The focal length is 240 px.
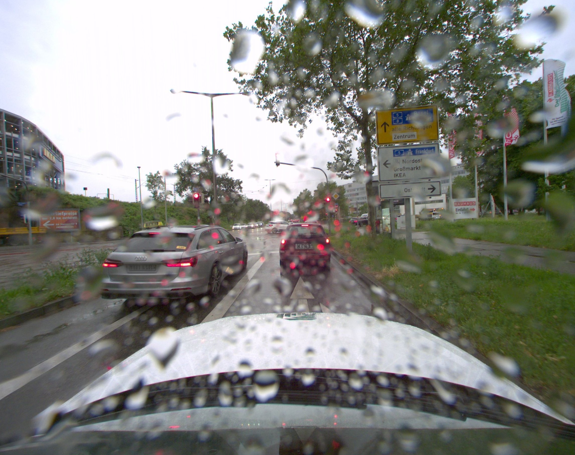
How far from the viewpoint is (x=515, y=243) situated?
10417mm

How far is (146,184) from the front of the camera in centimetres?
4770

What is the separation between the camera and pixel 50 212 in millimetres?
30851

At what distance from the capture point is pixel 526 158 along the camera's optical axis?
3305cm

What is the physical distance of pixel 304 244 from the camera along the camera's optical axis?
24.5 ft

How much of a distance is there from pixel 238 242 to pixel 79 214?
118 feet

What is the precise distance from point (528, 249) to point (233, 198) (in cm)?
6219

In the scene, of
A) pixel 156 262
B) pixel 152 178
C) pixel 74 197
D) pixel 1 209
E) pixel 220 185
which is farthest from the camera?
pixel 220 185

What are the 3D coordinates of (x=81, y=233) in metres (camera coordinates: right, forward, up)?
(-26.89, 32.55, -0.74)

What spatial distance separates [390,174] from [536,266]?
426cm

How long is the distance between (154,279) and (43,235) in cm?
3365

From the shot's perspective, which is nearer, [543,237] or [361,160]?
[361,160]

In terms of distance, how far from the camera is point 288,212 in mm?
7515

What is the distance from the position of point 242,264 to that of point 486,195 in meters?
50.6

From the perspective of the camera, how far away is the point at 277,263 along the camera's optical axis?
7.46m

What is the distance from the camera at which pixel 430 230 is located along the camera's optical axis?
63.2 ft

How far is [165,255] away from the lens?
4.17 meters

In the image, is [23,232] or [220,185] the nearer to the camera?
[23,232]

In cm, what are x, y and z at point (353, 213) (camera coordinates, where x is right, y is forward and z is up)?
(227, 825, 49)

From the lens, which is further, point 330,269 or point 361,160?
point 361,160

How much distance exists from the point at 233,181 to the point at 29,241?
4644 cm

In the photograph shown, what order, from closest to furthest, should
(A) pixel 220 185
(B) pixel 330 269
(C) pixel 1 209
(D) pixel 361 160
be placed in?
(B) pixel 330 269 → (D) pixel 361 160 → (C) pixel 1 209 → (A) pixel 220 185

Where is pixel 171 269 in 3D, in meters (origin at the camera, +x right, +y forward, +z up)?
(-1.95, 4.18, -0.70)
